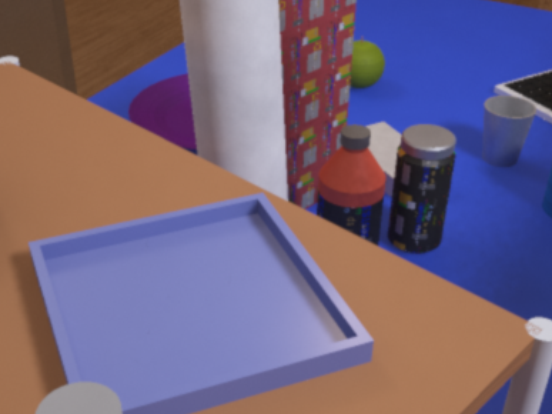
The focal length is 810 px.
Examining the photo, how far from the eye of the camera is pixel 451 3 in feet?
5.36

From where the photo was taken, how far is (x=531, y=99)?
1.24 m

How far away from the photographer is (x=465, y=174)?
3.565 feet

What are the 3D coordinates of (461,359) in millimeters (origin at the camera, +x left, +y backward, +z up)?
(-81, -354, -66)

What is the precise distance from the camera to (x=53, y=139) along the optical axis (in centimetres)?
51.5

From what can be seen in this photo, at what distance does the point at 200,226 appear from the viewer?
431 millimetres

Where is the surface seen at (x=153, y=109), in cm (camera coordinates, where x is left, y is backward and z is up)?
(18.3, -121.3, 14.5)

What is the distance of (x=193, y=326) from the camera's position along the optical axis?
1.196 feet

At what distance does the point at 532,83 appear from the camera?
50.65 inches

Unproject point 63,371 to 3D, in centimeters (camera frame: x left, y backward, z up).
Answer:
(9.1, -34.3, -7.1)

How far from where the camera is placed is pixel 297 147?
0.95 m

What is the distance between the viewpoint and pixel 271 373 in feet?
1.08

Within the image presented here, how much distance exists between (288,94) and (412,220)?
0.20m
